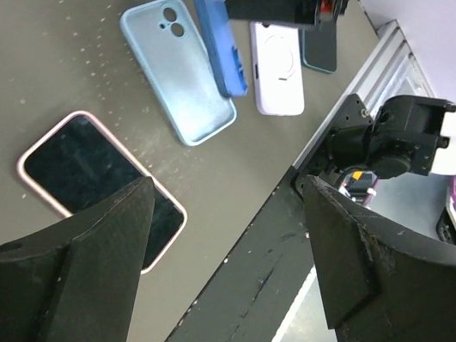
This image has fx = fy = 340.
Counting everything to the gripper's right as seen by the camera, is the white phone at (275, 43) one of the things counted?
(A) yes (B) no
A
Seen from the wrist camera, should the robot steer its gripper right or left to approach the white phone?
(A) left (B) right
B
